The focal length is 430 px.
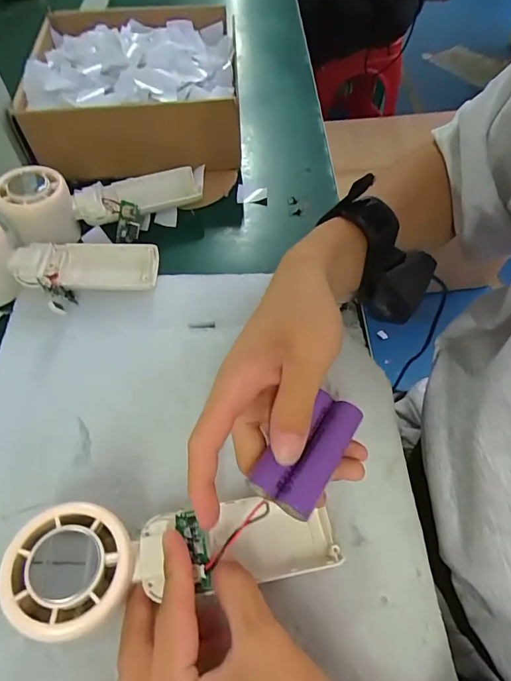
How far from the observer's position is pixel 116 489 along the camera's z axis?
0.26 meters

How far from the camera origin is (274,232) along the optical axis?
1.315 ft

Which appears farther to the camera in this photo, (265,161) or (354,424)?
(265,161)

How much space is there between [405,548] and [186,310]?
0.716ft

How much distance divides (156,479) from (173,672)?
113 mm

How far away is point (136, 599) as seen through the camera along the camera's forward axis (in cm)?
21.3

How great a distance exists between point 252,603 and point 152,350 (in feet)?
0.59

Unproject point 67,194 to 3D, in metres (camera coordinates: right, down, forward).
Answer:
(-0.158, -0.122, 0.358)

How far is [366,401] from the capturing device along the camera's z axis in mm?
291

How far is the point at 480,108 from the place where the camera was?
29.2cm

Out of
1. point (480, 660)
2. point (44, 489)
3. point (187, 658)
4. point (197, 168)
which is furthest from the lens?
point (197, 168)

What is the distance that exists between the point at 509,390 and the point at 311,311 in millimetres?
125

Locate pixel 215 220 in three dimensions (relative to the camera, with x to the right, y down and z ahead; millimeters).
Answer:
(-38, -114, 405)

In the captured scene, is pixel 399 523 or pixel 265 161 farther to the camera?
pixel 265 161

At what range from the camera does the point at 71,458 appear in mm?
271

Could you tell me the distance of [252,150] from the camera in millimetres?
458

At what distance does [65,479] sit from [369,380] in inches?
8.27

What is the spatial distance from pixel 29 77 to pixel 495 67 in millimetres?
2284

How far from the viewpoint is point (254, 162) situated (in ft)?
1.46

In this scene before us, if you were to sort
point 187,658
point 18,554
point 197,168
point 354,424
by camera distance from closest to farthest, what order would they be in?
point 187,658 → point 18,554 → point 354,424 → point 197,168

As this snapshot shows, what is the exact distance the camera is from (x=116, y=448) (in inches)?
10.87

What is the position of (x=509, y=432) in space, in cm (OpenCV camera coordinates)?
(14.6, 5.3, 24.5)

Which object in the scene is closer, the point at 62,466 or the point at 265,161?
the point at 62,466
